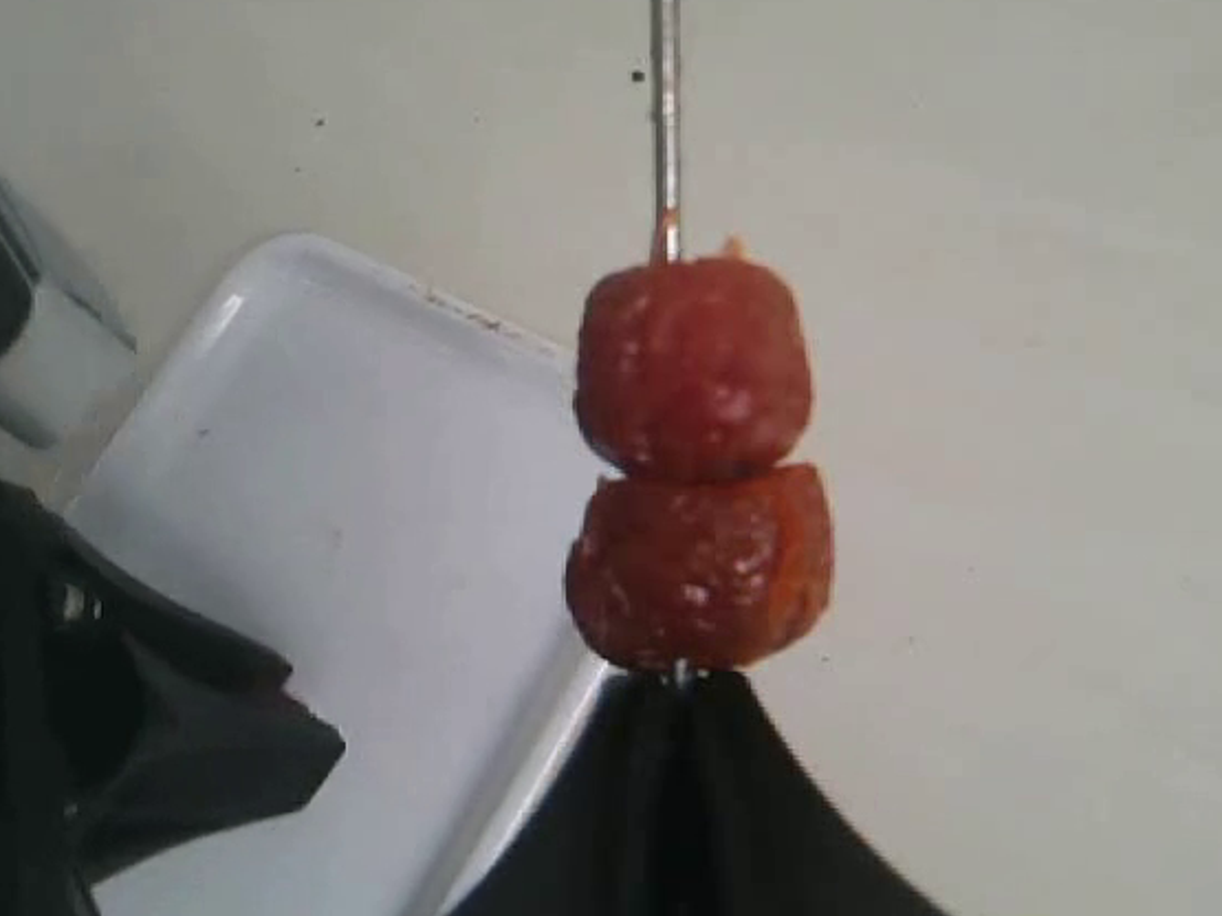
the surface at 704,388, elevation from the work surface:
16.9 cm
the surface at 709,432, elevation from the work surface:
16.7 cm
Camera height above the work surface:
25.9 cm
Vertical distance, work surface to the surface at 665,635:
16.0 cm
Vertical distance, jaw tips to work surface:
14.2 cm
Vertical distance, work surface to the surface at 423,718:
0.0 cm
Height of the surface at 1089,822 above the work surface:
0.0 cm
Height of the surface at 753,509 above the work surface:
16.0 cm
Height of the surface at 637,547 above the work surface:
16.3 cm
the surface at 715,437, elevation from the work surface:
16.6 cm
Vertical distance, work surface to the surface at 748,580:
16.0 cm
